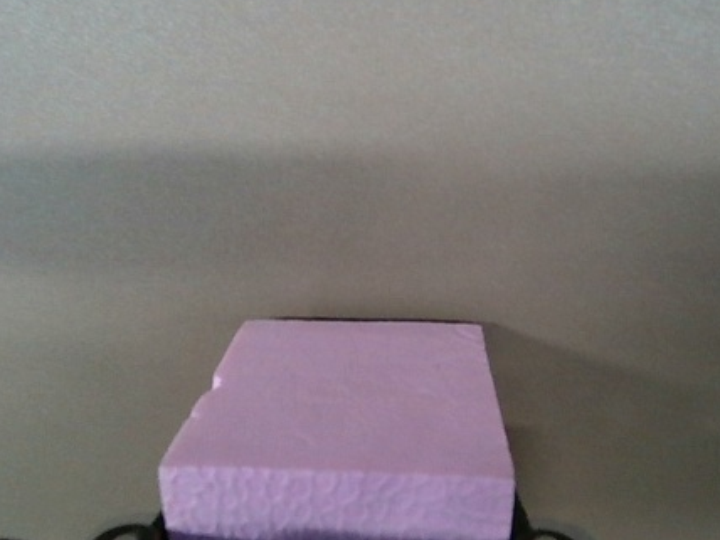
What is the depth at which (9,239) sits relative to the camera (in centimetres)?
17.8

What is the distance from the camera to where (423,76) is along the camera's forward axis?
0.149 m

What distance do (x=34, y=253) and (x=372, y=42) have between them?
0.347 ft

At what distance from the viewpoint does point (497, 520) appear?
4.38 inches

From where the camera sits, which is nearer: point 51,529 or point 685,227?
point 685,227

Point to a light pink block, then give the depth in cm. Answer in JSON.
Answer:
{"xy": [340, 424], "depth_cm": 12.5}

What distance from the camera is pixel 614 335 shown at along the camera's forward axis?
15.9 centimetres

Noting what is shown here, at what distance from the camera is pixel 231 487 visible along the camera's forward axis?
0.114m

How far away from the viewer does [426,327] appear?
0.535 feet

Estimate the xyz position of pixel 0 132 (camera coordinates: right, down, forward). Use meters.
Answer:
(-0.091, -0.035, 0.170)

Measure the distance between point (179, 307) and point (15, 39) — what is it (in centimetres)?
7.7

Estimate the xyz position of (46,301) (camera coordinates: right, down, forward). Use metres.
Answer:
(-0.085, 0.009, 0.182)

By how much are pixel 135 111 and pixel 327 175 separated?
1.97 inches

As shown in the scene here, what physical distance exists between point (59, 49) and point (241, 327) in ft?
0.266

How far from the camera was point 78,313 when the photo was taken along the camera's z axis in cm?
18.1

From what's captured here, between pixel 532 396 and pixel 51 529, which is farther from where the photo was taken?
pixel 51 529

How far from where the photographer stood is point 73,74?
0.162 metres

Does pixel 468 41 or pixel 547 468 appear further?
pixel 547 468
